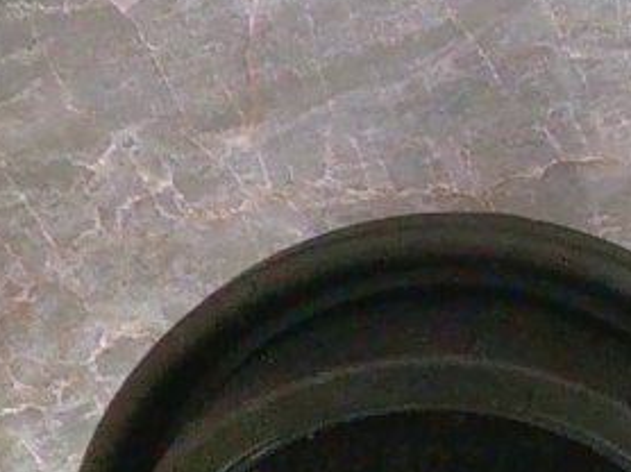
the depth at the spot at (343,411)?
3.2 inches
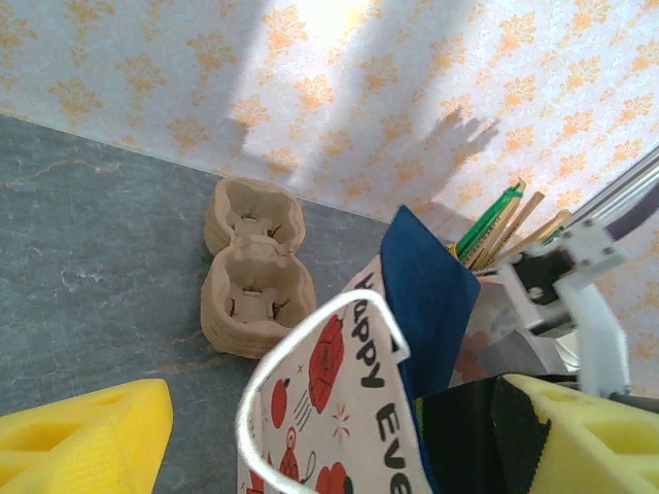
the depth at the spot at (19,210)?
16.7 inches
